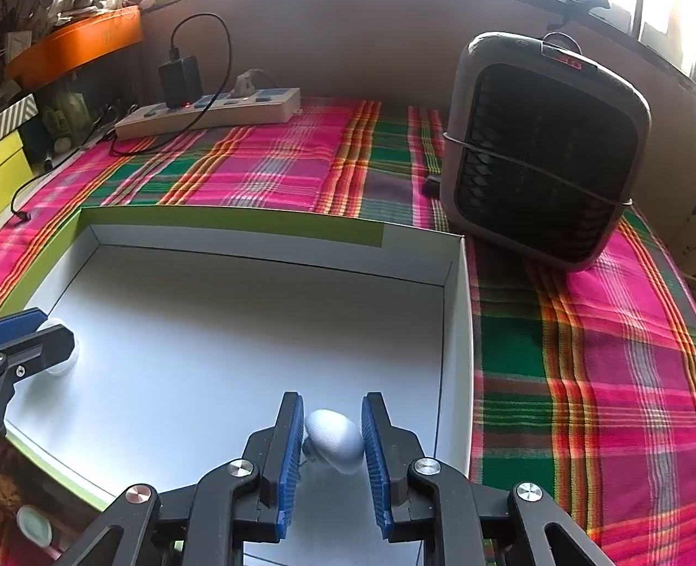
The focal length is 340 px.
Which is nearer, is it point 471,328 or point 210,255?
point 471,328

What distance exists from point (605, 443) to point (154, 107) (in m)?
0.586

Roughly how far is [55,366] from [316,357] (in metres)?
0.144

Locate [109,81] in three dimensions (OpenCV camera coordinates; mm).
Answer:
(-397, -365, 395)

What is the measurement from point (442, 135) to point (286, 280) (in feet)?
0.892

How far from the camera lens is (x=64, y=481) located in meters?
0.067

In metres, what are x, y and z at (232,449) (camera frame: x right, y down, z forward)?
(-0.045, 0.064, 0.115)

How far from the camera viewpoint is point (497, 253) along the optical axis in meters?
0.200

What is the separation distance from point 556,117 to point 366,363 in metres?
0.156

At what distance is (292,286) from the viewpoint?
0.566ft

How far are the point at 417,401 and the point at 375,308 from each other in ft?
0.167

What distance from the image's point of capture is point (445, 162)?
0.192 metres

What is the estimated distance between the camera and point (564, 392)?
135mm

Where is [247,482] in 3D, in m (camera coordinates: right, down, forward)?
(-0.023, 0.045, 0.065)

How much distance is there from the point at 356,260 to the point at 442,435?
3.71 inches

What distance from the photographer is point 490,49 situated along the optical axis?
13.3 centimetres

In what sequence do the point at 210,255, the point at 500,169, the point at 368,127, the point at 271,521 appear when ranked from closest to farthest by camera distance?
the point at 271,521 → the point at 500,169 → the point at 210,255 → the point at 368,127

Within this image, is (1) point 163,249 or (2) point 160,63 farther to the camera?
(2) point 160,63

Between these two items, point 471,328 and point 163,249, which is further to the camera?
point 163,249

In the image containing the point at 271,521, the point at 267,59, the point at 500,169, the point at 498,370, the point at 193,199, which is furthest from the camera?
the point at 267,59

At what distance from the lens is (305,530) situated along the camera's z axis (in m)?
0.095

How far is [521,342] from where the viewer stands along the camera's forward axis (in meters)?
0.156

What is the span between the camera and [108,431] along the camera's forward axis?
0.113m
